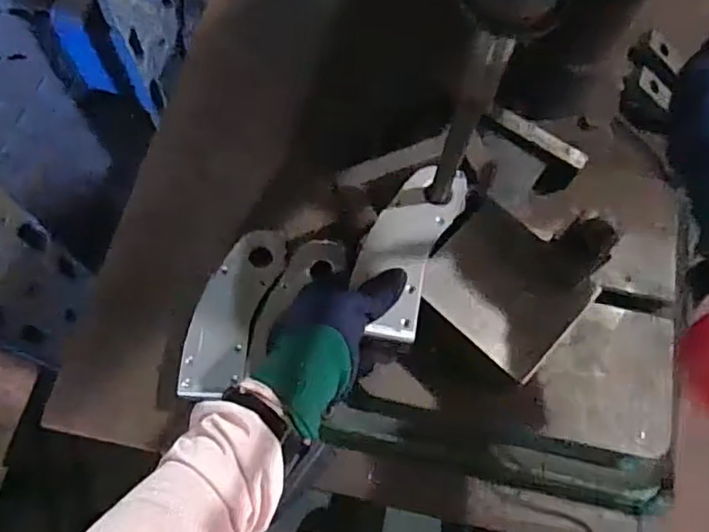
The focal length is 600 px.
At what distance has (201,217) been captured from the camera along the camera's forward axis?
0.650 meters

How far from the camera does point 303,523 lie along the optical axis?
123.7cm

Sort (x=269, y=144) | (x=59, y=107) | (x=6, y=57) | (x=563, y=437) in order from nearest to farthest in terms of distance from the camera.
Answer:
(x=563, y=437) < (x=269, y=144) < (x=6, y=57) < (x=59, y=107)

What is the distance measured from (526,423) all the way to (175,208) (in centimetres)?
41.4

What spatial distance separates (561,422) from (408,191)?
10.19 inches

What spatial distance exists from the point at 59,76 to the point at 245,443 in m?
0.768

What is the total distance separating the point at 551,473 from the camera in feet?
1.873

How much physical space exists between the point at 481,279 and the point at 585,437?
0.188 m

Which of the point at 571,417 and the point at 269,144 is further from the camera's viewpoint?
the point at 269,144

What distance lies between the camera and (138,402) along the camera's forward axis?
0.626m

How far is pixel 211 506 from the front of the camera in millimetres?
367

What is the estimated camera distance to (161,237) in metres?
0.633

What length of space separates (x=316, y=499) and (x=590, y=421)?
0.828m

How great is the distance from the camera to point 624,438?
0.560 meters

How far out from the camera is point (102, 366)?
61.5 cm

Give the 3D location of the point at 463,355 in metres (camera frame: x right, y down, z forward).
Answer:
(0.102, 0.083, 0.565)

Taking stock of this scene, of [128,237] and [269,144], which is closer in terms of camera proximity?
[128,237]

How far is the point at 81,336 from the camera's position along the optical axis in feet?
1.984

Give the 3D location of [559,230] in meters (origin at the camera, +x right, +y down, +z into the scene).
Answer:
(0.215, -0.038, 0.633)

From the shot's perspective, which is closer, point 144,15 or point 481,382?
point 481,382

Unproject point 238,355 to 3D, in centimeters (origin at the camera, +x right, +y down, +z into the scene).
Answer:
(-11.2, 8.6, 58.5)

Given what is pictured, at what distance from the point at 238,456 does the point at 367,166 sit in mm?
278

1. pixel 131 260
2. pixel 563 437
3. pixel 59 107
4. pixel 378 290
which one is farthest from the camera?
pixel 59 107
